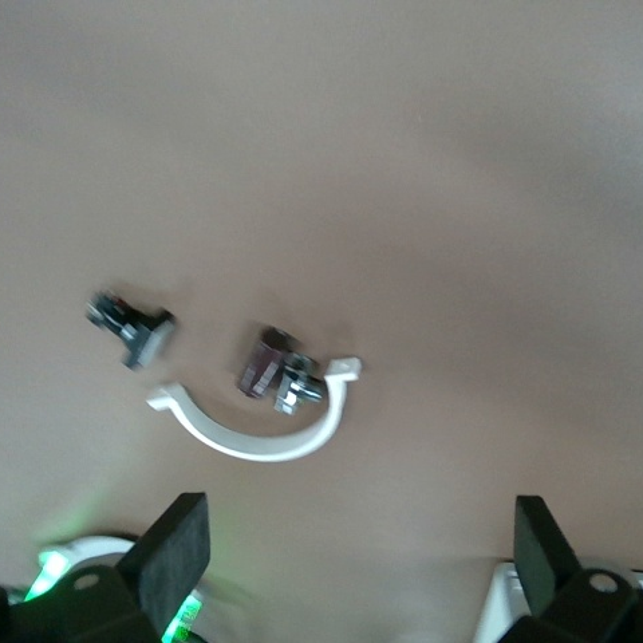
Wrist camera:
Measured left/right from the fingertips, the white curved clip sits 20 cm left.
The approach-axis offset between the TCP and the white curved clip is 31 cm.
